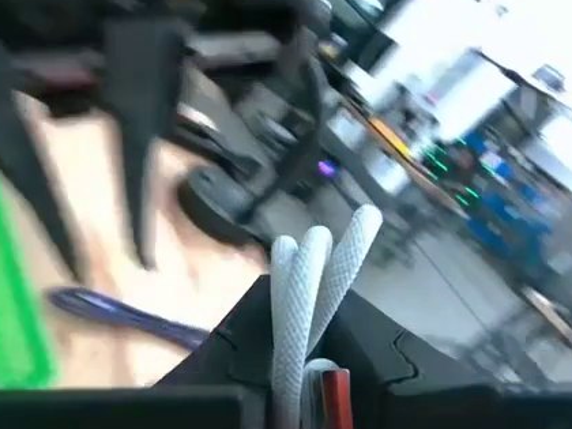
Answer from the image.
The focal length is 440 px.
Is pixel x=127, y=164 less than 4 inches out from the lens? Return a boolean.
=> False
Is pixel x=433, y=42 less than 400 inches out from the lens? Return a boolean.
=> True
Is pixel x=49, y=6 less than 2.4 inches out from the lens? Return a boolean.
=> False
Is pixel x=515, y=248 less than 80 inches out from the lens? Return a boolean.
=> False
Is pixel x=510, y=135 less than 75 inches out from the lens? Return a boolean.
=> False
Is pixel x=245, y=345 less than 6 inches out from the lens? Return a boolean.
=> True
